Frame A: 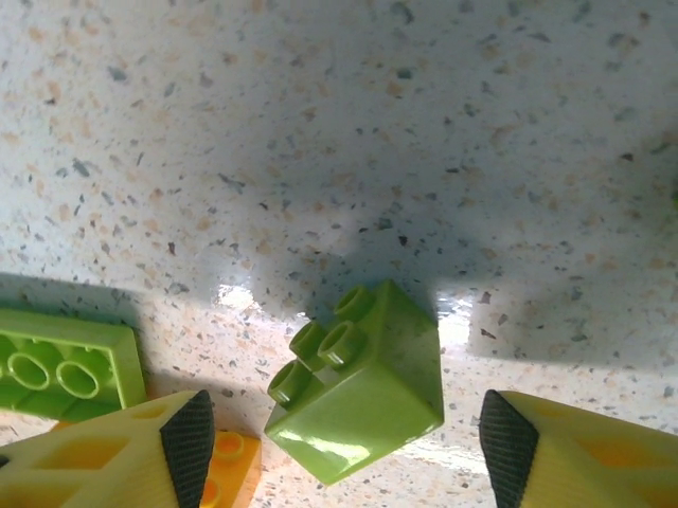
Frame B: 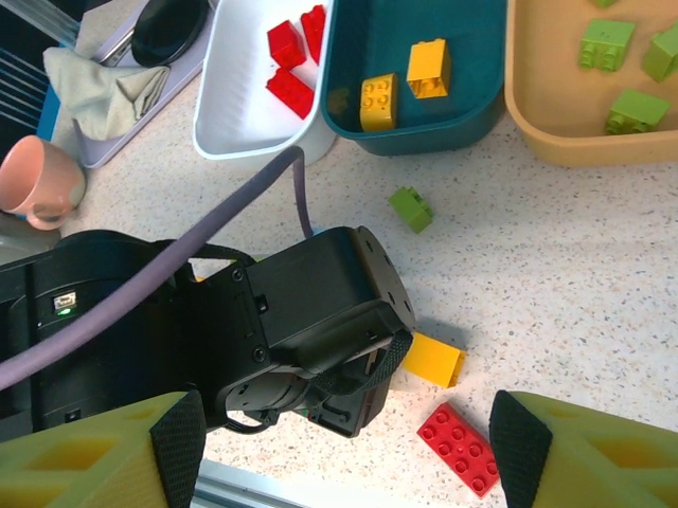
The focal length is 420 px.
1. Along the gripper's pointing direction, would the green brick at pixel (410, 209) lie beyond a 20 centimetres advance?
yes
